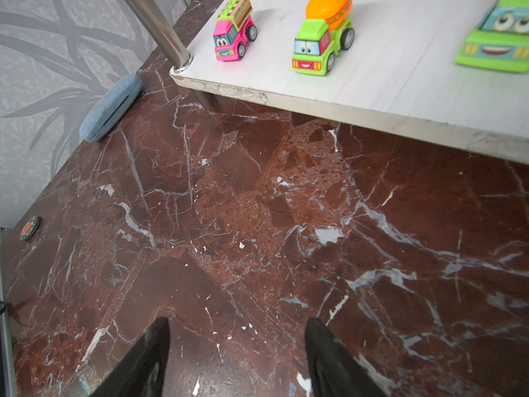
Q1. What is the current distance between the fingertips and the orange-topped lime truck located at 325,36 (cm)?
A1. 17.8 cm

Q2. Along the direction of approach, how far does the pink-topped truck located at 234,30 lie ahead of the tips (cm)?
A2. 20.1 cm

